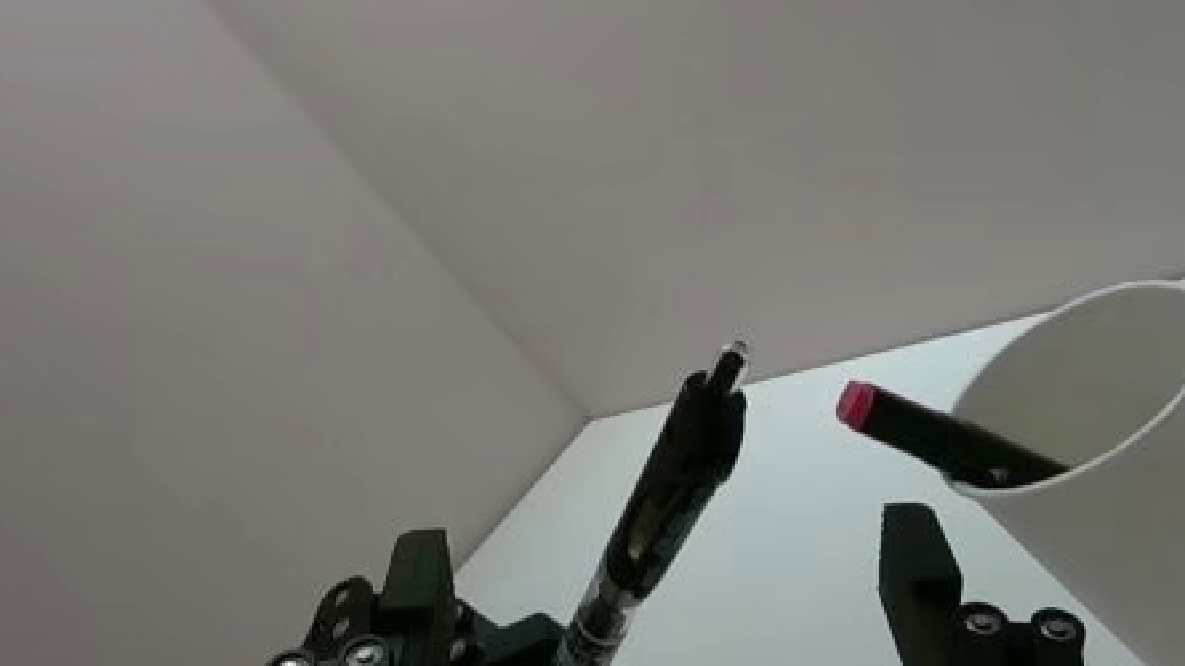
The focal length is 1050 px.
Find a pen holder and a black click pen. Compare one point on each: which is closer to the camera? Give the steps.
Pen holder: at (1183, 526), depth ≈ 27.5 cm
Black click pen: at (691, 459), depth ≈ 19.4 cm
Comparison: 19.4 < 27.5
Closer to the camera: black click pen
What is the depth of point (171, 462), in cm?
78.2
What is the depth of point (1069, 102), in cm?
50.0
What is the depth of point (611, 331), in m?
0.911
